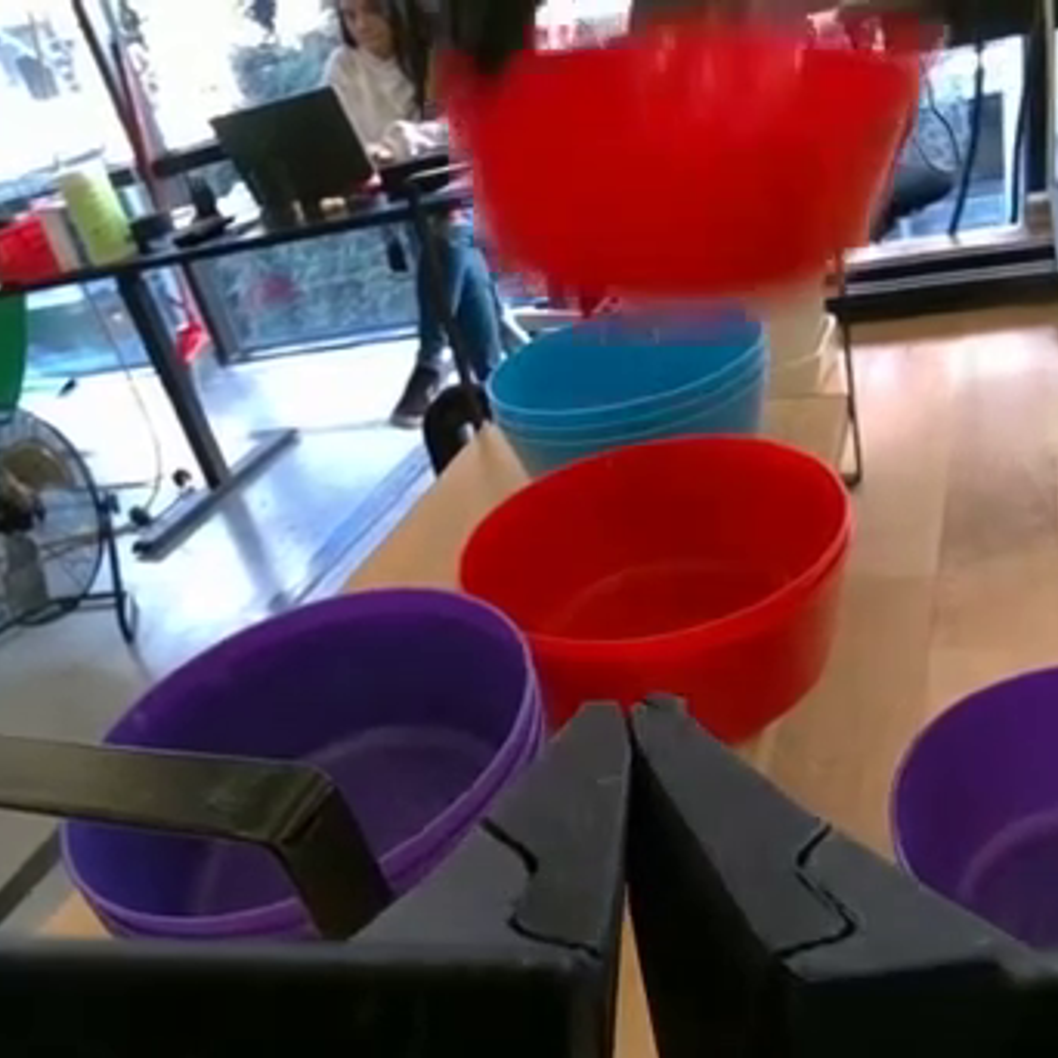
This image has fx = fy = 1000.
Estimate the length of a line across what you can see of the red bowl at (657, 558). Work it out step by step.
Physical size ≈ 11.8 cm
Edges: (461, 569), (838, 596)
Size in pixels = √((838 − 461)² + (596 − 569)²) = 378 px
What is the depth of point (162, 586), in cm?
265.9
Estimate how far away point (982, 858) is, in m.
0.29
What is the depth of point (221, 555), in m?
2.75
